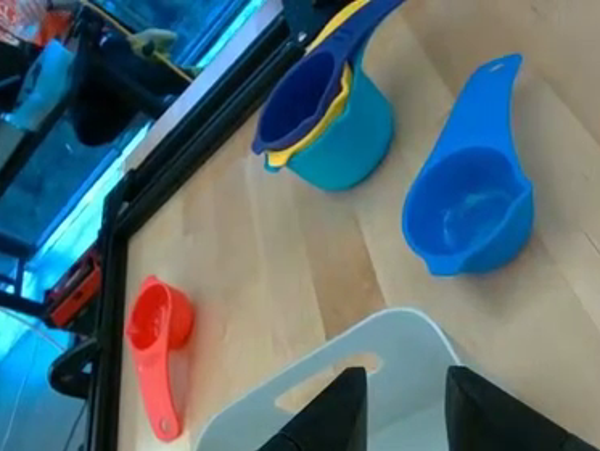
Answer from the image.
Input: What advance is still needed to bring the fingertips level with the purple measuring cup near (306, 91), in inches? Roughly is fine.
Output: 12
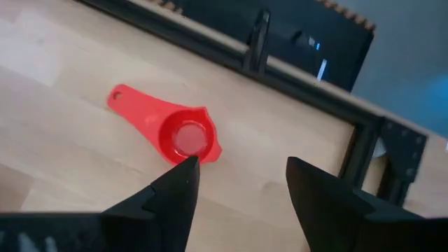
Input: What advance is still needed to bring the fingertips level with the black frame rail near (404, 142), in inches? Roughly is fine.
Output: 5
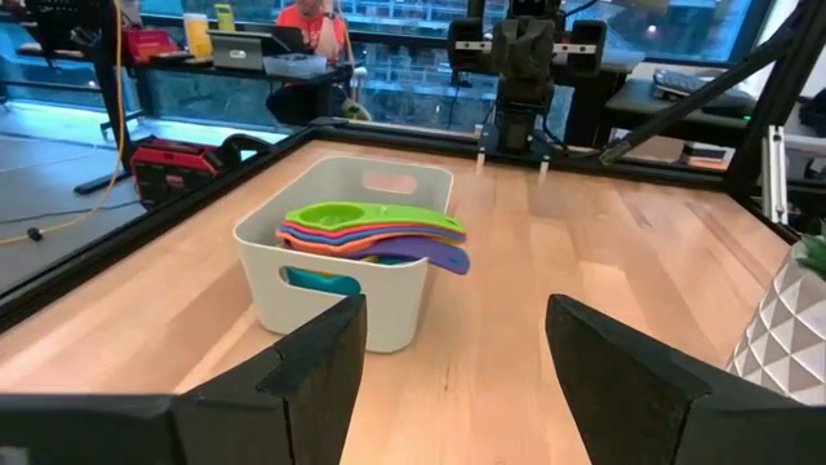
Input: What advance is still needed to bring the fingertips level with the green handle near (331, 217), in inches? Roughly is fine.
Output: 8
